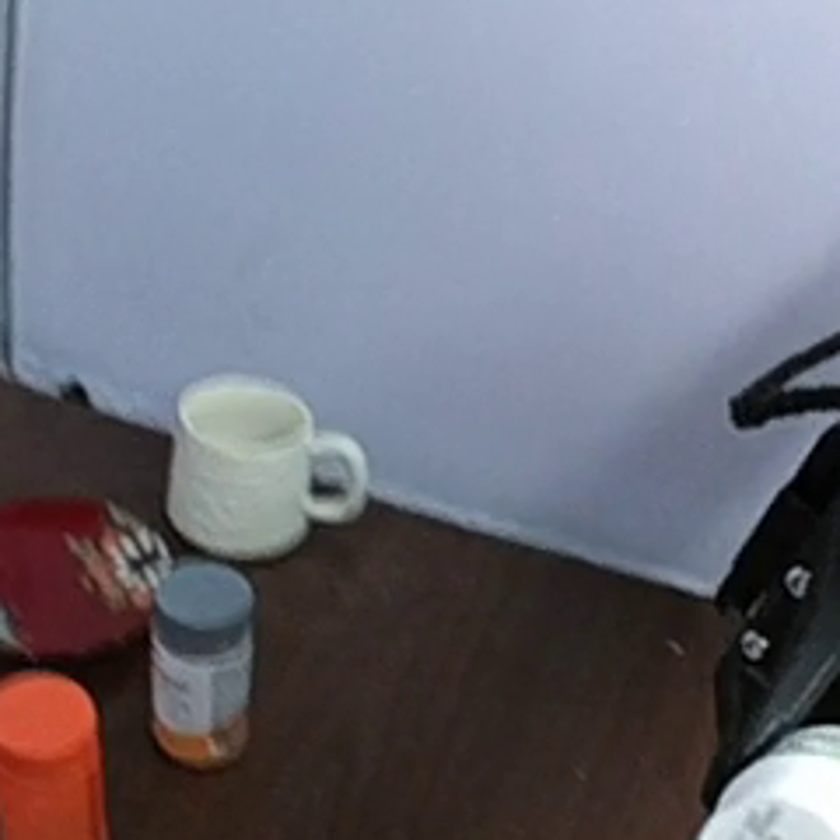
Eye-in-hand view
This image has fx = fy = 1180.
Suppose a sound pulse were emitted from the camera. Which would it hit sooner, the white mug or the orange bottle at (x=43, y=729)?
A) the orange bottle B) the white mug
A
Scanning the image right to left, which of the orange bottle at (x=43, y=729) or the white mug would the arm reach last?
A) the orange bottle B) the white mug
A
Which direction, left or right, in the image should the white mug be carried to place it onto the orange bottle at (x=43, y=729)?
A) right B) left
B
Does the orange bottle at (x=43, y=729) fail to be farther from the camera than the white mug?
A) yes B) no
A
